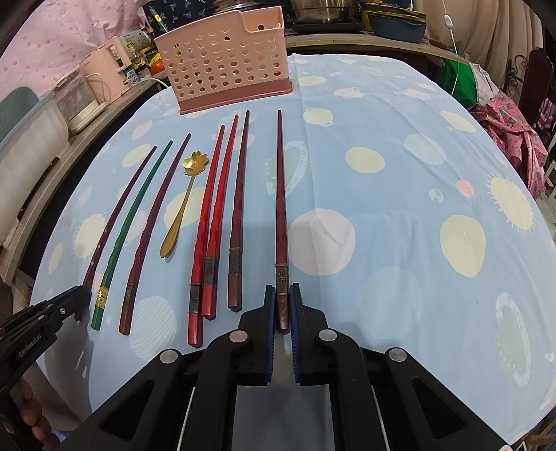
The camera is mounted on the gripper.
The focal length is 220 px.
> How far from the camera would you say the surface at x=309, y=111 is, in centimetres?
It's about 23.9 cm away.
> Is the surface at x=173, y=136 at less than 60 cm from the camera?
yes
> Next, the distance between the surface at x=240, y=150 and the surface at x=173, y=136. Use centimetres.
Straight line: 13.4 cm.
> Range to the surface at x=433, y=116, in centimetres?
Depth: 20.9 cm.
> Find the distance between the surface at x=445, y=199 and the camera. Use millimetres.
Its depth is about 141 mm.
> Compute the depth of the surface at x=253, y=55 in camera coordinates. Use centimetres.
Depth: 24.4 cm.
